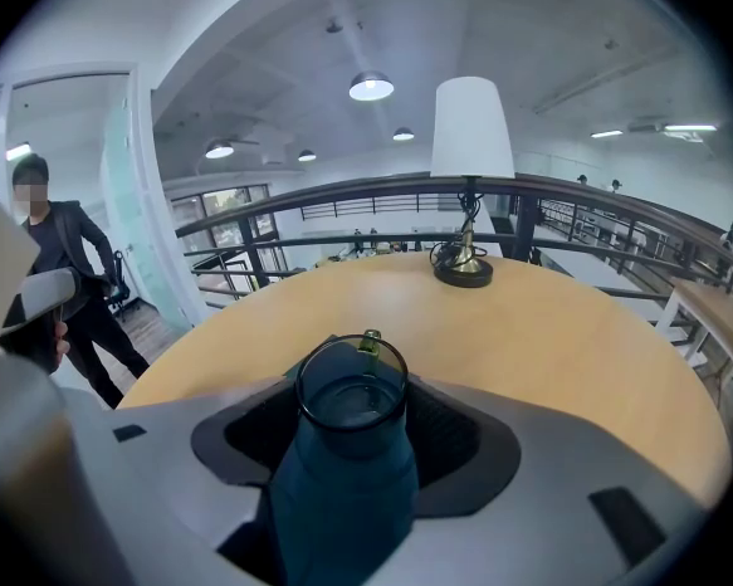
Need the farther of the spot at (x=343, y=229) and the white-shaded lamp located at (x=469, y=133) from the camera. the spot at (x=343, y=229)
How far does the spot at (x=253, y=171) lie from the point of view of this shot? 412.8 cm
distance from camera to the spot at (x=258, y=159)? 370.5 cm
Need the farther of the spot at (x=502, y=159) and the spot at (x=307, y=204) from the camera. the spot at (x=307, y=204)
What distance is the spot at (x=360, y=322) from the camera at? 29.8 cm
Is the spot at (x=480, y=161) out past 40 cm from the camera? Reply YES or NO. NO
